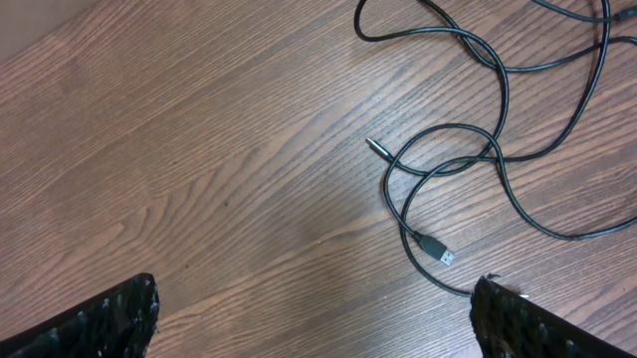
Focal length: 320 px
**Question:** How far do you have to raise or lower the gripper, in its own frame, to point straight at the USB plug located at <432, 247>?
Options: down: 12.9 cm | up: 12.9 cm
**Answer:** down: 12.9 cm

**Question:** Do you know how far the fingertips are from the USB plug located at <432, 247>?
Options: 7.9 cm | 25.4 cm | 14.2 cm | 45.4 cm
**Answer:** 25.4 cm

